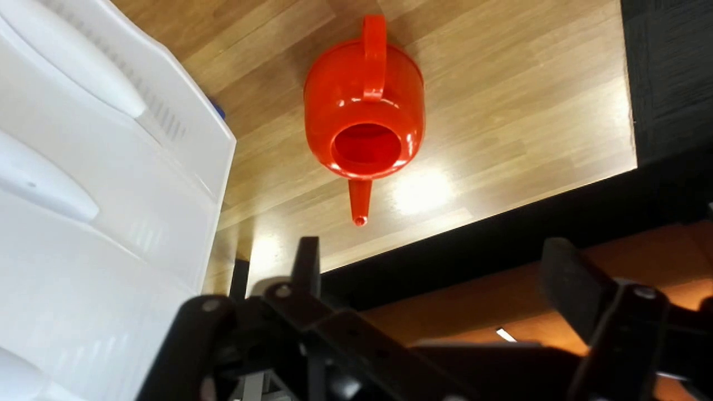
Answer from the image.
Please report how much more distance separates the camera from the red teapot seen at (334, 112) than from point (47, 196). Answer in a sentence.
Along the viewing axis, the red teapot seen at (334, 112) lies beyond point (47, 196) by 0.155 m.
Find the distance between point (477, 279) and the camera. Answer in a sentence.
Point (477, 279) is at a depth of 2.161 m.
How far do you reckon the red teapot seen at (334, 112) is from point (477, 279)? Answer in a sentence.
A straight line from the red teapot seen at (334, 112) to point (477, 279) would be 2.004 m long.
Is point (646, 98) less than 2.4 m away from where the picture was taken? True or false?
True
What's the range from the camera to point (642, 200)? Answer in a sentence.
Point (642, 200) sits 1.880 m from the camera.
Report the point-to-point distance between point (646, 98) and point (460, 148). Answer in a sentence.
The distance separating point (646, 98) and point (460, 148) is roughly 1.350 m.
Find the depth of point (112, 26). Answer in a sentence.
Looking through the camera, point (112, 26) is about 0.261 m away.
